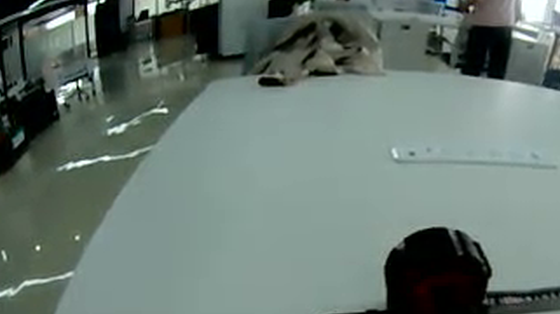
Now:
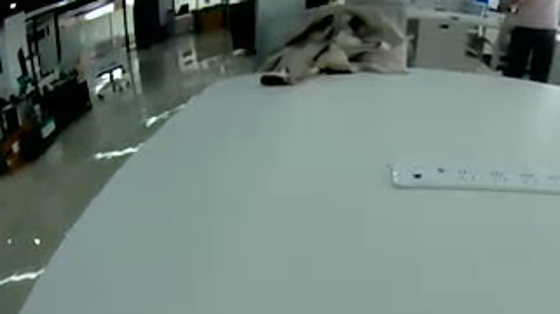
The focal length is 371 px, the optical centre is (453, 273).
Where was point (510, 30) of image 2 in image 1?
[468, 29]
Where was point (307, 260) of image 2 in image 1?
[345, 209]
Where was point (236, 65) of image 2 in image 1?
[197, 70]
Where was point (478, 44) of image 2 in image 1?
[437, 43]
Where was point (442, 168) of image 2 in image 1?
[431, 148]
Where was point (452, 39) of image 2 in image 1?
[414, 39]
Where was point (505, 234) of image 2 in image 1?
[482, 191]
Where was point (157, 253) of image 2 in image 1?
[215, 211]
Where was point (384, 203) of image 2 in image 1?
[392, 172]
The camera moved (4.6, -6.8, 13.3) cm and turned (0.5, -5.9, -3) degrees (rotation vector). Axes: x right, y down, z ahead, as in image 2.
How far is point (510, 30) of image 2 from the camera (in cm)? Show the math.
Match in image 1: (468, 29)
Lens distortion: too large to triangulate
Depth by eye: about 250.4 cm
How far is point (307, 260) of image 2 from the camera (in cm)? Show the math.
Match in image 1: (345, 209)
Lens distortion: too large to triangulate
Depth by eye: about 31.0 cm
